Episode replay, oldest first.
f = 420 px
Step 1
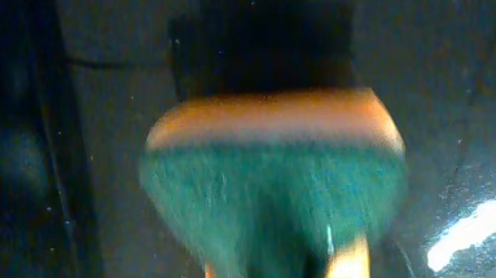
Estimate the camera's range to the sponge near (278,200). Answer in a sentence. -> I'd say 85 millimeters.
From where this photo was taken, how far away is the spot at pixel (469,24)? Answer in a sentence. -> That's 112 millimeters.
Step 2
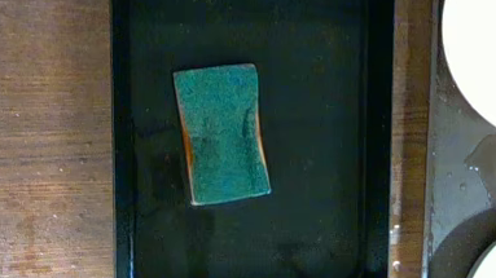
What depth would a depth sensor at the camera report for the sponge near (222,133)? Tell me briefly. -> Somewhere near 290 millimeters.
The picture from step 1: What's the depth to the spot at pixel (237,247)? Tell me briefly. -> Roughly 87 millimeters.
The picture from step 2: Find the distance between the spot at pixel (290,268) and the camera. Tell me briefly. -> 323 millimeters from the camera.
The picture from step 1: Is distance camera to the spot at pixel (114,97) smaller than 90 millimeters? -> No
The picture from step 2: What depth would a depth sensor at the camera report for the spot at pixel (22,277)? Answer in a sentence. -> The depth is 306 millimeters.
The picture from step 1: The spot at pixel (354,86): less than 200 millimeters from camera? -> Yes
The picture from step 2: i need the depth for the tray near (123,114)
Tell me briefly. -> Roughly 305 millimeters from the viewpoint.
